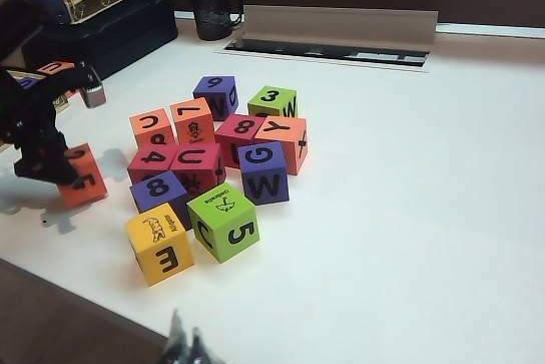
the lime green block near (222, 215) camera range: 444 mm
